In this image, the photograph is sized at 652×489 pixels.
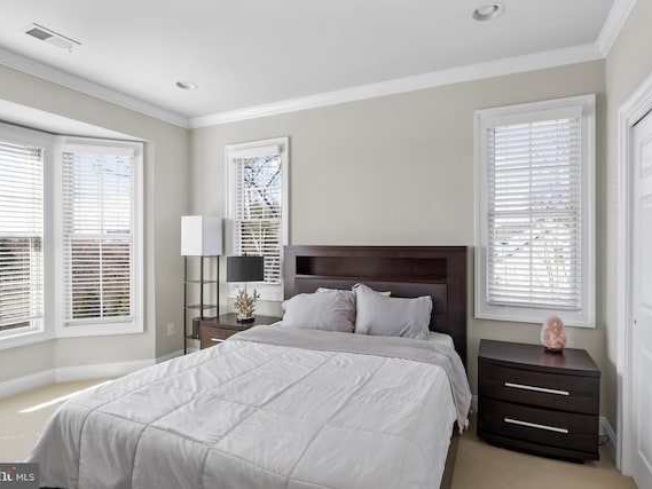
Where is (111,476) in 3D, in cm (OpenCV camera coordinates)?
(-87, 94, 155)

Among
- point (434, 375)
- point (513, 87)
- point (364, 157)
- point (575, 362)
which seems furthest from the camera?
point (364, 157)

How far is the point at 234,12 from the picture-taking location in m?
2.47

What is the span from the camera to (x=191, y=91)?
3.76 meters

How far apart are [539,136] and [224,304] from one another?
358 cm

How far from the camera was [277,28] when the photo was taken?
8.68 ft

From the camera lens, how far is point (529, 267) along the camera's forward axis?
9.93ft

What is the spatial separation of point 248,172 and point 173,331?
205 cm

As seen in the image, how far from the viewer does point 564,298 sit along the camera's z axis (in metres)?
2.93

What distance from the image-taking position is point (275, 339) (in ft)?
9.29

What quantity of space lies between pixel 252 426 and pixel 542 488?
182 cm

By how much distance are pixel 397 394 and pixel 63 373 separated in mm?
3766

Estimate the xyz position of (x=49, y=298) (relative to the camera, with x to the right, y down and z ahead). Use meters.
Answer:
(-2.82, 0.55, 3.91)

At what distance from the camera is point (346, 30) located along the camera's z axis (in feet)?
8.78

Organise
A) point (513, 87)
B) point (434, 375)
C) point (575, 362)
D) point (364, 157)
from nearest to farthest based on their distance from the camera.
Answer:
point (434, 375) → point (575, 362) → point (513, 87) → point (364, 157)

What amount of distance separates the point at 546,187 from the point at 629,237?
777mm

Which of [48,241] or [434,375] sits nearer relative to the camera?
[434,375]

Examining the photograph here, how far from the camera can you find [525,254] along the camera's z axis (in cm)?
305

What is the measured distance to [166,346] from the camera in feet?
14.5

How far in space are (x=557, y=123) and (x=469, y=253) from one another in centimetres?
120

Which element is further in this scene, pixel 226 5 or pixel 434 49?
pixel 434 49

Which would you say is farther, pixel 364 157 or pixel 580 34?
pixel 364 157

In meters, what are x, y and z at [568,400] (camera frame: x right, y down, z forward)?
(1.56, 1.00, 2.45)
